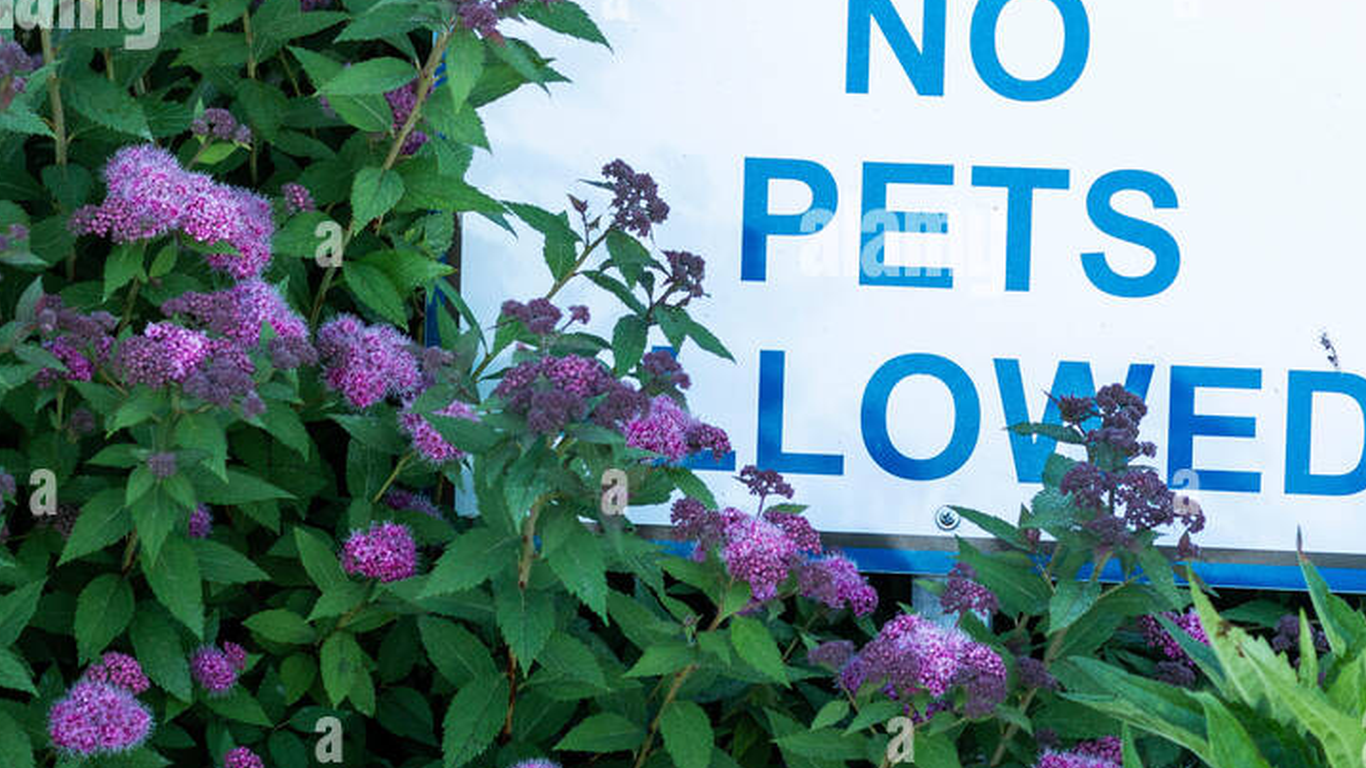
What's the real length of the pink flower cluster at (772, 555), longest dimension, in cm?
8.7 centimetres

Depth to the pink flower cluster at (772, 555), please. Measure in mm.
1450 millimetres

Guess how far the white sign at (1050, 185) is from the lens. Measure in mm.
1631 millimetres

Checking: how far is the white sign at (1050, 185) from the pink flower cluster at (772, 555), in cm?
26.1 centimetres

